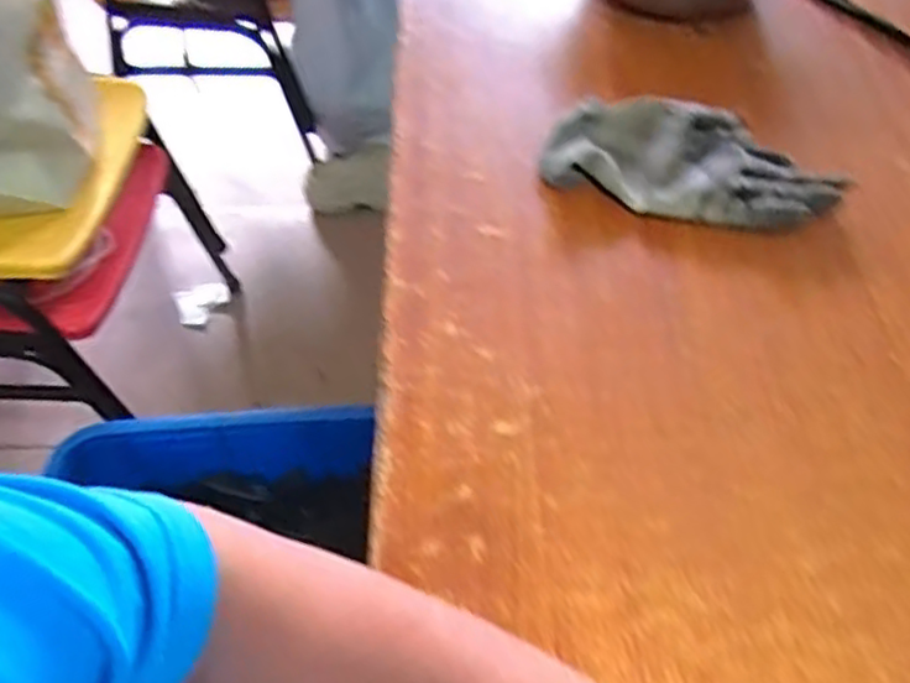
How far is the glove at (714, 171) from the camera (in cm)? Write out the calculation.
Opposite edges: (546, 139), (849, 185)
Actual size: about 21.7 cm
Apparent size = sqrt((849 - 546)^2 + (185 - 139)^2) = 306 px
Focal length: about 790 px
Depth = focal length * actual size / apparent size = 790 * 21.7 / 306 = 56.0 cm
